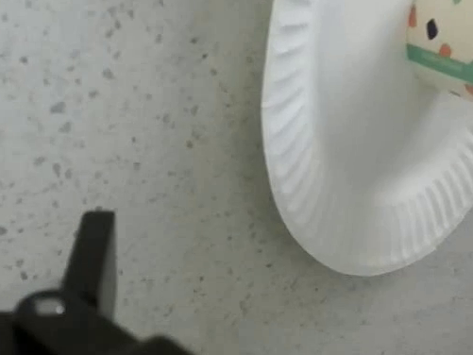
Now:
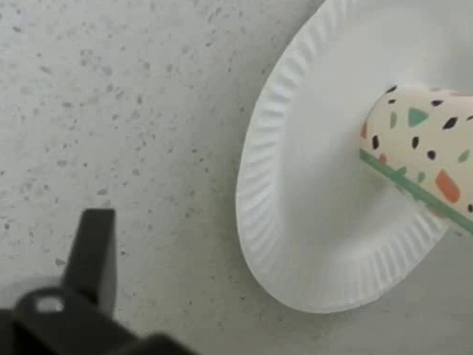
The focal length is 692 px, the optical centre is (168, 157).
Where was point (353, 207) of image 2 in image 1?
[399, 128]
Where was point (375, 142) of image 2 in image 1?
[431, 28]
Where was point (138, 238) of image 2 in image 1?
[124, 184]
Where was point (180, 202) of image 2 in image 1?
[182, 125]
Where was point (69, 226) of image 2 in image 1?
[15, 168]
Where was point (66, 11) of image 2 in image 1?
out of view
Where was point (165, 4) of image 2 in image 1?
out of view
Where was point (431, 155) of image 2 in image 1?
out of view
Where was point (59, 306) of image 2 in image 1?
on the gripper
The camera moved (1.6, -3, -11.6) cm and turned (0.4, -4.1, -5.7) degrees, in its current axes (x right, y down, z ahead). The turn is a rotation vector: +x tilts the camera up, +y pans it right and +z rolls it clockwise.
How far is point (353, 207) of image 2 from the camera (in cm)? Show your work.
In image 1: (399, 128)
Lens distortion: small
With the camera's turn undone = (399, 128) rotated by (-0.4, 4.1, 5.7) degrees = (457, 158)
Parallax in x = 457 - 353 = 104 px
Pixels from centre = 457 - 168 = 289 px
Depth = (focal length * move right - pixels from centre * move ahead) / parallax = (692 * 1.6 - 289 * (-11.6)) / 104 = (1107.2 - (-3352.4)) / 104 = 4459.6 / 104 = 42.9 cm
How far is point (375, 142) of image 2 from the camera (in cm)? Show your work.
In image 1: (431, 28)
Lens distortion: small
With the camera's turn undone = (431, 28) rotated by (-0.4, 4.1, 5.7) degrees = (501, 59)
Parallax in x = 501 - 375 = 126 px
Pixels from centre = 501 - 168 = 333 px
Depth = (focal length * move right - pixels from centre * move ahead) / parallax = (692 * 1.6 - 333 * (-11.6)) / 126 = (1107.2 - (-3862.8)) / 126 = 4970 / 126 = 39.4 cm
